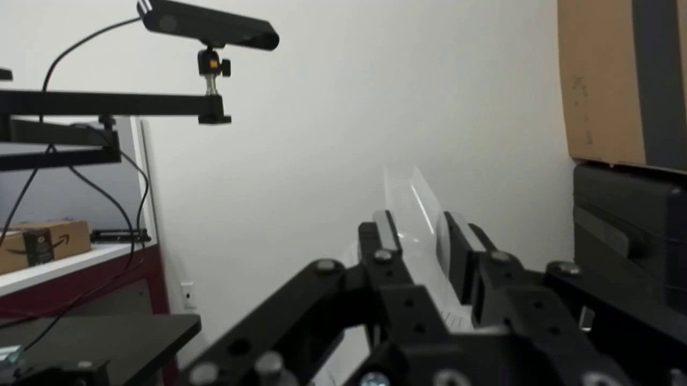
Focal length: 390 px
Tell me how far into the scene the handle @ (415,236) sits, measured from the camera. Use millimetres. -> The depth is 171 mm.
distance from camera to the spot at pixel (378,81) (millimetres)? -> It's about 1311 mm away.
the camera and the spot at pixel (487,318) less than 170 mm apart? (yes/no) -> Yes
